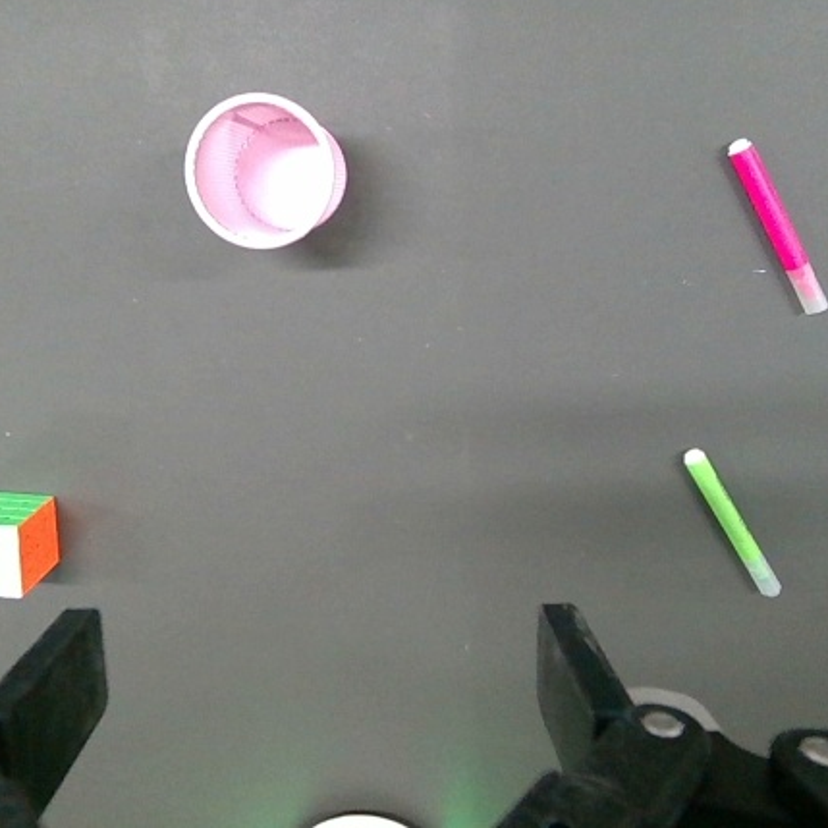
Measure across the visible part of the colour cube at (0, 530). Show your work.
True size: about 8.4 cm
Opposite edges: (0, 491), (0, 597)
Apparent size = 597 - 491 = 106 px
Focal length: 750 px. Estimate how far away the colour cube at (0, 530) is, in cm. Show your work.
Depth = focal length * true size / apparent size = 750 * 8.4 / 106 = 59.4 cm
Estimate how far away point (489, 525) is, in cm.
58.2
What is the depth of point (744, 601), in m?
0.578
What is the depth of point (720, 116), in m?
0.500
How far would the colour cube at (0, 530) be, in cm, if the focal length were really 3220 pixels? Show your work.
Depth = focal length * true size / apparent size = 3220 * 8.4 / 106 = 255.2 cm
